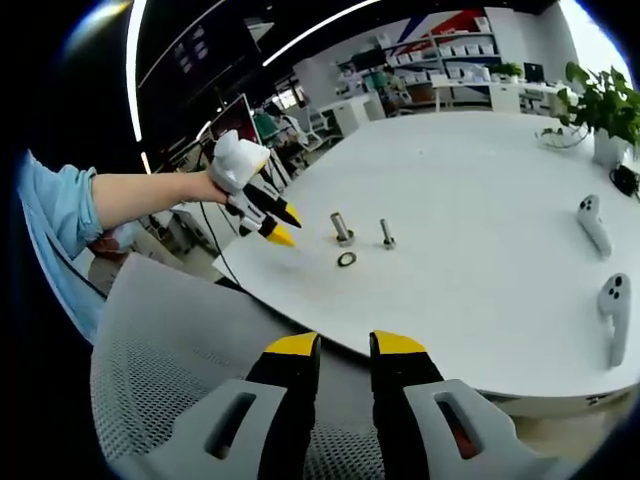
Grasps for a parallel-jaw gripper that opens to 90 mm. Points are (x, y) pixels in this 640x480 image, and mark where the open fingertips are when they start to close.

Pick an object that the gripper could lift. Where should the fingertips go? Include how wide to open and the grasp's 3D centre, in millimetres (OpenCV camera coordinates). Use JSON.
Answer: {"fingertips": [[328, 230], [354, 224]], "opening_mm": 54, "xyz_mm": [7, -22, 399]}

